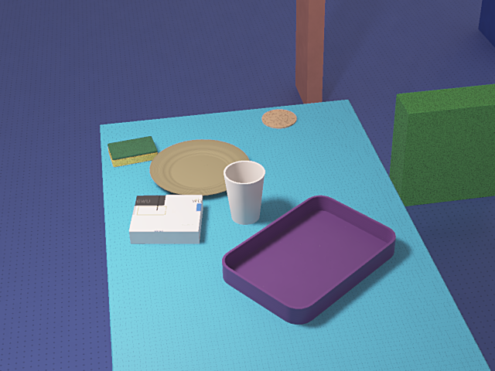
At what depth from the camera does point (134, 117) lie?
3.763 metres

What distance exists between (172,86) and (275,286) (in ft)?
7.979

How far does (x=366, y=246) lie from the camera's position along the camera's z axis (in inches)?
68.97

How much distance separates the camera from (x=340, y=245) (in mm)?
1757

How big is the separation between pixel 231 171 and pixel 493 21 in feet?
9.114

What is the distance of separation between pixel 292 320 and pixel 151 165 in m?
0.584

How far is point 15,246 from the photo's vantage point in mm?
3055

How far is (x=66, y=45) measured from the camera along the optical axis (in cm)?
434.9

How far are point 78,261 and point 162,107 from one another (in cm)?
105.8

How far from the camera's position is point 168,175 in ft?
6.456

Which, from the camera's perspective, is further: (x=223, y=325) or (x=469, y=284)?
(x=469, y=284)

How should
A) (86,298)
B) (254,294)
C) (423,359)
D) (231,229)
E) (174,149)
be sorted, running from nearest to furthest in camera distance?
(423,359) → (254,294) → (231,229) → (174,149) → (86,298)

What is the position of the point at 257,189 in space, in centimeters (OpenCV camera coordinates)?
(2.1, 0.9, 177.3)

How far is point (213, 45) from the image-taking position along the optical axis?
14.129ft

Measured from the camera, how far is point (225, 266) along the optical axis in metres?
1.657

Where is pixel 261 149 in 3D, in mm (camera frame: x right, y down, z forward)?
(32, -85, 2059)

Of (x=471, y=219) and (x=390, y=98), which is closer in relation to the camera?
(x=471, y=219)
